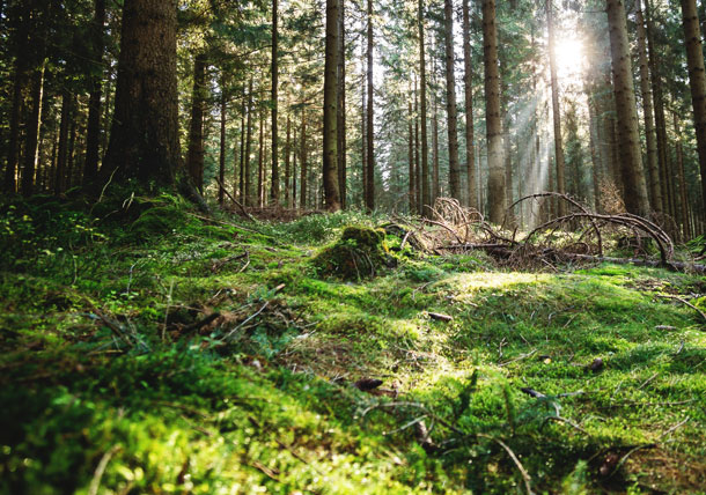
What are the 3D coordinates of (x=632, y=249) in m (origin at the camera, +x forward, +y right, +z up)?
(6.68, 5.37, -0.03)

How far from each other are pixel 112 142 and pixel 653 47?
2481 cm

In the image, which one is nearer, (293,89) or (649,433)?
(649,433)

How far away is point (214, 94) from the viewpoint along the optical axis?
45.1 ft

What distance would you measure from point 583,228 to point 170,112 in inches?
288

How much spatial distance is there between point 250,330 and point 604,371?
222cm

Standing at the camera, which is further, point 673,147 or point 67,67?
point 673,147

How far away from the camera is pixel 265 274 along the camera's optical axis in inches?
131

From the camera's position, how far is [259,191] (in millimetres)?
25828

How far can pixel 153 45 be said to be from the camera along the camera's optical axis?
5.14 meters

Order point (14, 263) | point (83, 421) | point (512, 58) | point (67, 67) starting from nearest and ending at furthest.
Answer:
point (83, 421)
point (14, 263)
point (67, 67)
point (512, 58)

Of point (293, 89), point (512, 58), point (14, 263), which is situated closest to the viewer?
point (14, 263)

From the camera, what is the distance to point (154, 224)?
4.32 m

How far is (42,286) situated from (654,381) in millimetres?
3505

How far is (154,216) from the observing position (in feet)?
14.4

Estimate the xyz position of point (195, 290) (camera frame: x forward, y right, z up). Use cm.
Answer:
(272, -124, -34)

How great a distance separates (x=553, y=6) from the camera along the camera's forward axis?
21531 millimetres

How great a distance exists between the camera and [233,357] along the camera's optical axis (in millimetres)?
1655

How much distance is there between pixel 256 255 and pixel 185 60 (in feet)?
36.0

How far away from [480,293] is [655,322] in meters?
1.43

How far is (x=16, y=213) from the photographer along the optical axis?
388 centimetres

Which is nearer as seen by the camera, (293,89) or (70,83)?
(70,83)

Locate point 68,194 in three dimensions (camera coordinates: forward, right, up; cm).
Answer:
(461, -376, 70)
